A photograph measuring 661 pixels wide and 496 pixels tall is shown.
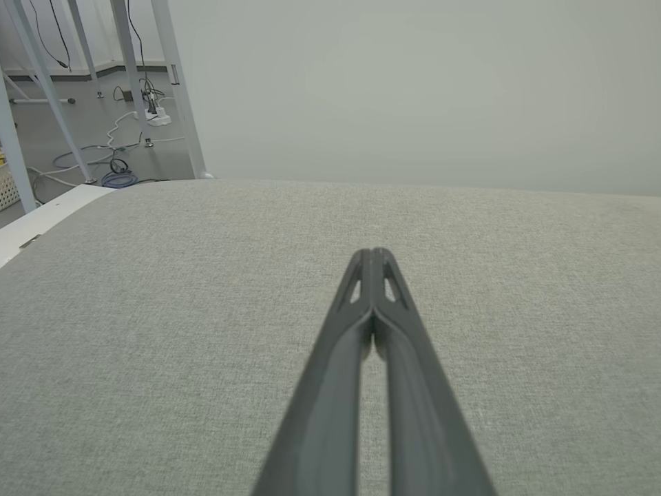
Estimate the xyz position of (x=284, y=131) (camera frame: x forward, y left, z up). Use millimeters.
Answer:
(666, 89, 232)

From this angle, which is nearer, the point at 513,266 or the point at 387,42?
the point at 513,266

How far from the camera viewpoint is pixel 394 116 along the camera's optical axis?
614 mm

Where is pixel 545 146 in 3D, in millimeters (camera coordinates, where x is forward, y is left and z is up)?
(607, -418, 198)

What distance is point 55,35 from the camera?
2.19 m

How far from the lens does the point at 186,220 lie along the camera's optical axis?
37.9cm

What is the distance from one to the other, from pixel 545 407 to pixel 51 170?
176.7 cm

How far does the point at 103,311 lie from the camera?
0.28m

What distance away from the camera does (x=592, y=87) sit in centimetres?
53.1

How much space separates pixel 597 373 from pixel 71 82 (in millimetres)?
3303

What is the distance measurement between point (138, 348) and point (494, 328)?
0.846ft

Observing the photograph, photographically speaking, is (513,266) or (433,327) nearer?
(433,327)

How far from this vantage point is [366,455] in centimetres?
18.7

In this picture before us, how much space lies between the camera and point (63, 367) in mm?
238

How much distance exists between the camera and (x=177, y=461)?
0.624 feet

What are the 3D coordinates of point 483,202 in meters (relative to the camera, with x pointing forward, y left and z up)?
(0.404, -0.192, 0.058)

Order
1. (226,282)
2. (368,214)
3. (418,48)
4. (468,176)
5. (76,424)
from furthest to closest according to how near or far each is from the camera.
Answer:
(468,176) → (418,48) → (368,214) → (226,282) → (76,424)

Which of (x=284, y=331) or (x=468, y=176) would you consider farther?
(x=468, y=176)

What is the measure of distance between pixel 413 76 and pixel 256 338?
0.53 metres

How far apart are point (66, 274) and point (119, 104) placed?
225.5 cm

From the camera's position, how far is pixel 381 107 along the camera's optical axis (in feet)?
1.99

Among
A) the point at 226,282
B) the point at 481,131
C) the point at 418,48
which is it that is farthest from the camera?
the point at 481,131

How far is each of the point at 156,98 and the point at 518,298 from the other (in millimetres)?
2153
